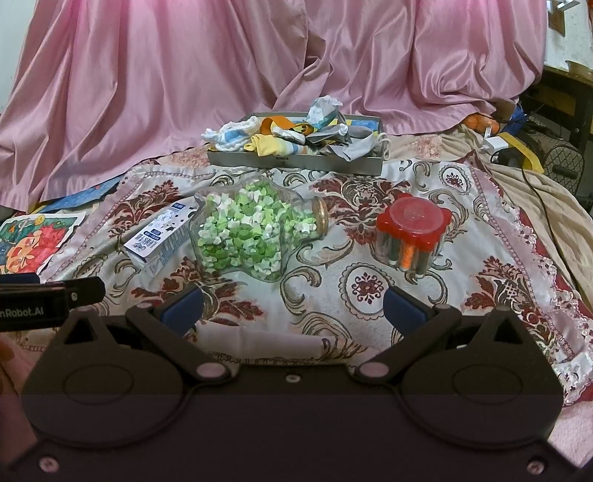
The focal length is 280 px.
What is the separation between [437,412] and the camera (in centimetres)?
4.0

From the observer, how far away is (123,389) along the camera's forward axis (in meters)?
0.04

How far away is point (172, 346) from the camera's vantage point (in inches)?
2.53

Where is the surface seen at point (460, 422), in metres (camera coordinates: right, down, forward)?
(0.031, 0.037, 0.036)

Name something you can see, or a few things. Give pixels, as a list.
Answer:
- jar (252, 237)
- red-lidded tub (411, 230)

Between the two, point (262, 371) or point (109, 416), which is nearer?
point (109, 416)

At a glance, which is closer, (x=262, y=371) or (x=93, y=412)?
(x=93, y=412)

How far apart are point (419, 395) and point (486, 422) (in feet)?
0.05

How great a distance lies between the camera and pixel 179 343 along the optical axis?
6.6cm

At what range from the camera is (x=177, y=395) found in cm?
4.5

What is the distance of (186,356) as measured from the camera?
0.199 ft

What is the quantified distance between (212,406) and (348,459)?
28mm

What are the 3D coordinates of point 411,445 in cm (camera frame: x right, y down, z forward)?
(2.0, 3.8, 3.4)

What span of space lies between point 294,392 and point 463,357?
0.137 ft

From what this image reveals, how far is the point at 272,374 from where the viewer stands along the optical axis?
56 mm

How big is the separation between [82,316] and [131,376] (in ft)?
0.13

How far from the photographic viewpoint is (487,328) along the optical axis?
65 millimetres
